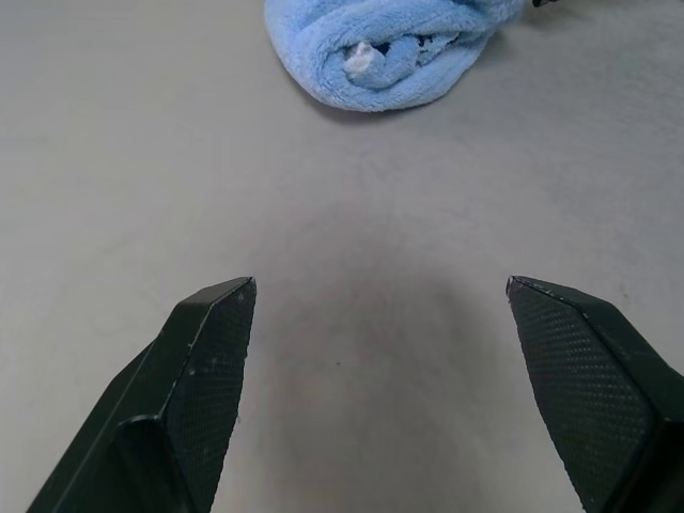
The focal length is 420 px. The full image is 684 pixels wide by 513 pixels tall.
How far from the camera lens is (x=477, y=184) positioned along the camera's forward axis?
0.200 m

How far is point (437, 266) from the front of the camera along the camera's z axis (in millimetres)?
178

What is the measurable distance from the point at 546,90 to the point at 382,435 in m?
0.207

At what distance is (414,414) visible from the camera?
145 millimetres

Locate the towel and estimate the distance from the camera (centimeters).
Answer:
[374, 48], 19.9 centimeters

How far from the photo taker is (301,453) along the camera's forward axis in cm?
13.7

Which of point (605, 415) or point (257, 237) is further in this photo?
point (257, 237)

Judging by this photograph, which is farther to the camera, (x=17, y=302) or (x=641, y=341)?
(x=17, y=302)

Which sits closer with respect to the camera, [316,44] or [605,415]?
[605,415]

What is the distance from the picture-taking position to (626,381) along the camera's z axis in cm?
6.2

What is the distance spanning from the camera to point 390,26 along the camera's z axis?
0.192 m

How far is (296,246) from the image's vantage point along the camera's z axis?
187mm

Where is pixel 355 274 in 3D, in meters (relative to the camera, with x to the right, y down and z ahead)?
(0.006, 0.007, 0.178)

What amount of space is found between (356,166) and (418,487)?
0.468 feet

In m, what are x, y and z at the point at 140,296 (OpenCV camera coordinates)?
(-0.085, 0.016, 0.176)

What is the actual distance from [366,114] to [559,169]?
0.102m

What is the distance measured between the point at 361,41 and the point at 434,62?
46 mm

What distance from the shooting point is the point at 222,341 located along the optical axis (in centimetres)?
8.0
